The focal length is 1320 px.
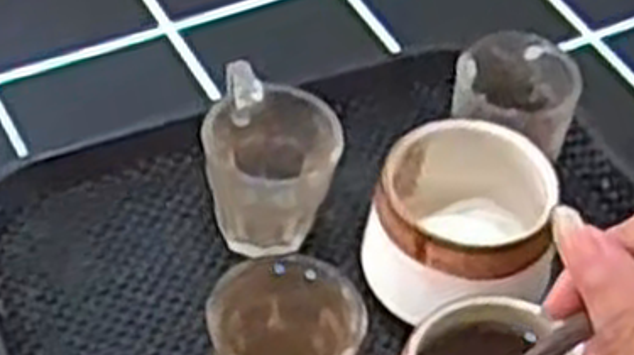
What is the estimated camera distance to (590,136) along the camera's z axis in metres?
0.626

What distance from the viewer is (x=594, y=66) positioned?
2.253 ft

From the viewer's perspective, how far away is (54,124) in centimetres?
62.7

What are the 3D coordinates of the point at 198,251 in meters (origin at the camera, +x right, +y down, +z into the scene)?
(-0.052, 0.032, 0.577)

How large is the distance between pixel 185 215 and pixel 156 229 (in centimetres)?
1.5

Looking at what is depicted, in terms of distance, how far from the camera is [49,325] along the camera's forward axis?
53.7 centimetres

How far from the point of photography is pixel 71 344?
0.535 m

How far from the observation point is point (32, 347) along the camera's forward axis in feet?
1.730

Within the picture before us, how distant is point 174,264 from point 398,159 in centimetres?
10.8

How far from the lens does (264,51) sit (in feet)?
2.218

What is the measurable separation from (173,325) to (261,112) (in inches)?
3.99

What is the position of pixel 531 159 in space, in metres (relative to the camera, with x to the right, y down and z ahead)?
(0.087, -0.007, 0.541)

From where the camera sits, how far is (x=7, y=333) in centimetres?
52.6

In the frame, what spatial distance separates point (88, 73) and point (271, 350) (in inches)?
7.86

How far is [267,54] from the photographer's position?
674 millimetres

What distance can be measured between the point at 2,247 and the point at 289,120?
0.442 feet

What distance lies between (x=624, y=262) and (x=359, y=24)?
377 millimetres

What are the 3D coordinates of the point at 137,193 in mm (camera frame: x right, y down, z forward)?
(-80, 7, 586)
